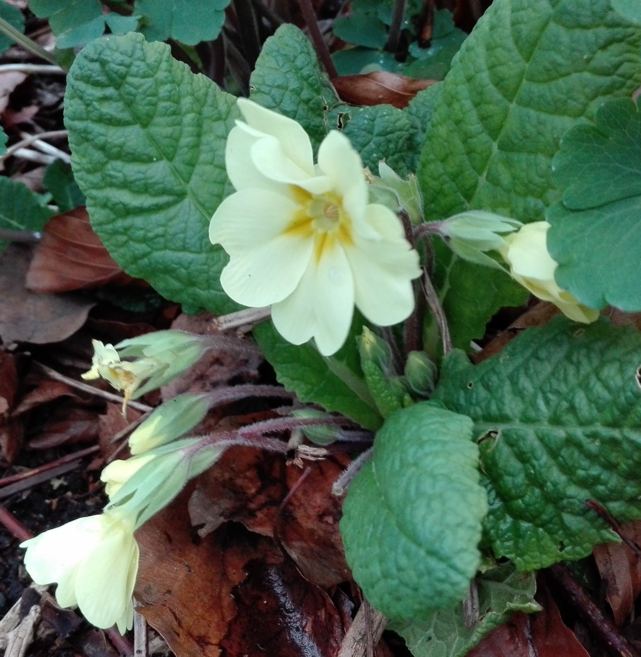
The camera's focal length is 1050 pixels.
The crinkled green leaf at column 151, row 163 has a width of 28 mm.
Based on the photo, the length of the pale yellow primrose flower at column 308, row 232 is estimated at 40 mm.
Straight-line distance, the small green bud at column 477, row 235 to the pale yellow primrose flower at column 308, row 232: 27 mm.
